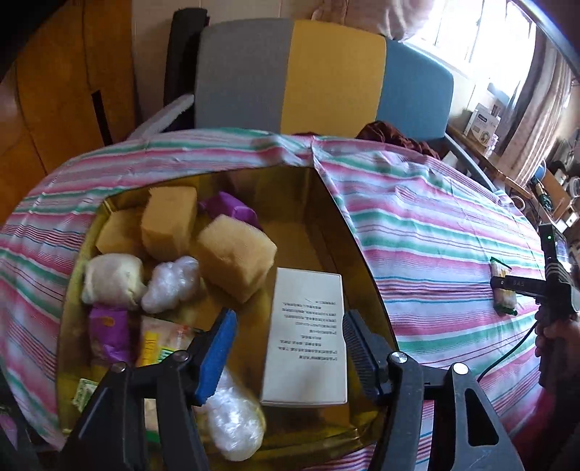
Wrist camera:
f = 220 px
What depth would a depth sensor at the camera report for the worktop @ <417, 217>?
Options: 1.096 m | 0.582 m | 2.061 m | 0.310 m
=> 0.310 m
I want to know how far the white box @ <306, 337> is from the camera.
Options: 0.247 m | 0.132 m
=> 0.132 m
Depth of the surface at <245, 263> from the viewer?
Options: 0.108 m | 0.155 m | 0.320 m | 0.223 m
=> 0.155 m
What distance separates the surface at <247, 118> from the camera?
Options: 0.774 m | 1.517 m
=> 0.774 m
Can you measure the white box @ <306, 337> to the worktop @ <417, 217>?
Options: 0.160 m | 0.285 m
=> 0.285 m
